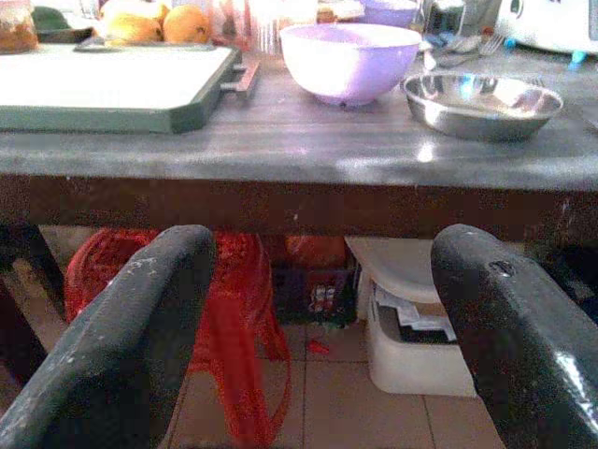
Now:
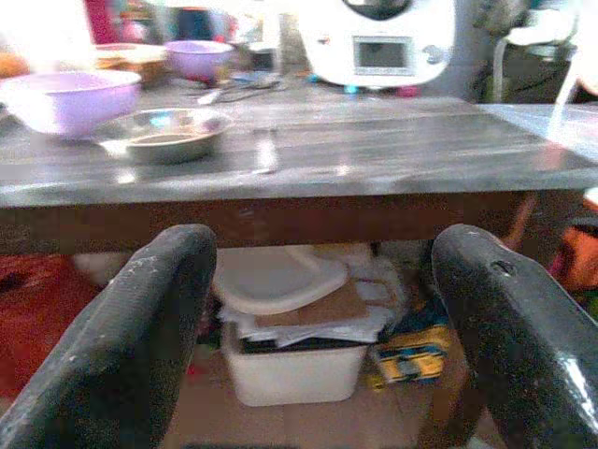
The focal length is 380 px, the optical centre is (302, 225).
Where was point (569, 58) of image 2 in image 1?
out of view
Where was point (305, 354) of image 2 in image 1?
hidden
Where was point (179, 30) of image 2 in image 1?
out of view
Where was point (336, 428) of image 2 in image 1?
[481, 426]
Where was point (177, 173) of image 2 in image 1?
[528, 155]
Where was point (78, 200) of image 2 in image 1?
[424, 181]
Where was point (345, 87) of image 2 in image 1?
[560, 55]
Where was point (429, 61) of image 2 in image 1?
out of view
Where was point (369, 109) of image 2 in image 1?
out of view
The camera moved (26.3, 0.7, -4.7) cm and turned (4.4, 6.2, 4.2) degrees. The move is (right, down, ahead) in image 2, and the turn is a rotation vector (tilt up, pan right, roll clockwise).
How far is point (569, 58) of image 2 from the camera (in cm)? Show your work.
Match in image 1: out of view, so can't triangulate
Estimated depth: about 68.9 cm
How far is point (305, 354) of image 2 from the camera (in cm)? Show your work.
Match in image 1: hidden, so can't triangulate
Estimated depth: about 82.7 cm
